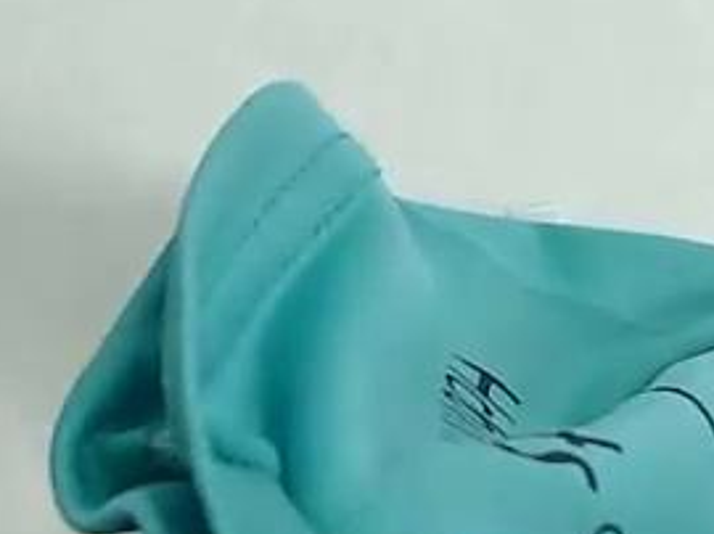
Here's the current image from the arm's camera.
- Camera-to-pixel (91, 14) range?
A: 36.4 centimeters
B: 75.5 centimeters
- A: 36.4 centimeters
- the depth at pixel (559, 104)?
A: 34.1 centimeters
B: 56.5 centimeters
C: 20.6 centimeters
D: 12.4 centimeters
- A: 34.1 centimeters
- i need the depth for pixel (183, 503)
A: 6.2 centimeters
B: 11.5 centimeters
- B: 11.5 centimeters
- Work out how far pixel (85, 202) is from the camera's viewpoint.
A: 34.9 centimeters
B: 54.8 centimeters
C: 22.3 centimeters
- A: 34.9 centimeters
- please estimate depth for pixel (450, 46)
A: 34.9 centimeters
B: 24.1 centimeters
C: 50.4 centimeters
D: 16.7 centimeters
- A: 34.9 centimeters
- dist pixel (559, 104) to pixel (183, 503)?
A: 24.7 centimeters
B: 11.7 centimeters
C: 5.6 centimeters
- A: 24.7 centimeters
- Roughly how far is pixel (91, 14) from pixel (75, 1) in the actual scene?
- 0.7 centimeters
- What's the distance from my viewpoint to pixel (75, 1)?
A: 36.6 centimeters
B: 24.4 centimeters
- A: 36.6 centimeters
